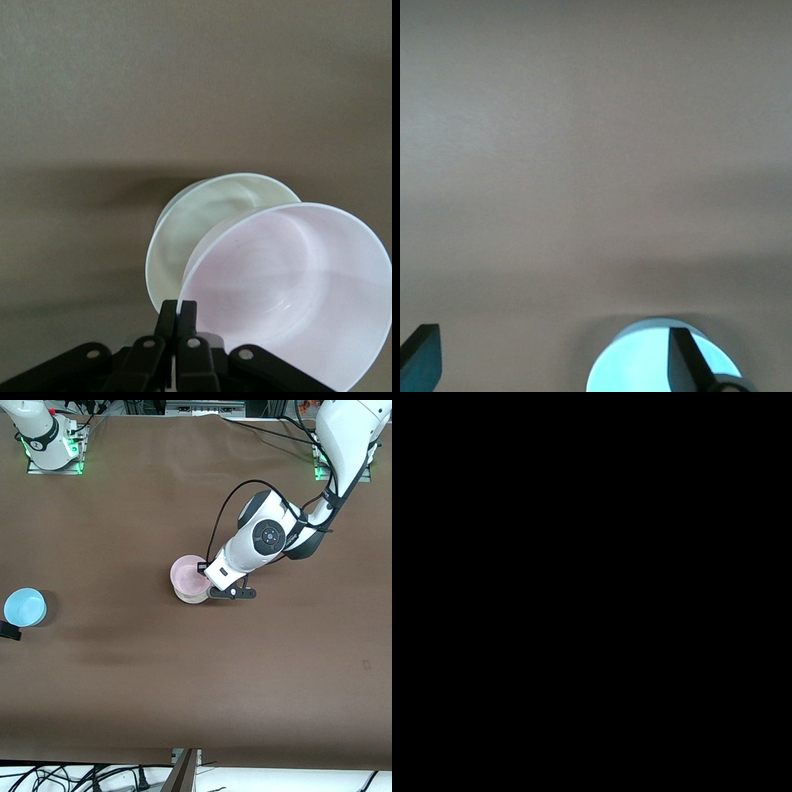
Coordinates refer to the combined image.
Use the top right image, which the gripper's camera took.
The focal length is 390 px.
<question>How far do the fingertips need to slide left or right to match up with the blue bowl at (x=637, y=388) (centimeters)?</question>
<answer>That's 5.9 cm right.</answer>
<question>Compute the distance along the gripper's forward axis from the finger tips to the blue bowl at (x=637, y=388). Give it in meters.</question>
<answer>The blue bowl at (x=637, y=388) is 0.160 m ahead.</answer>
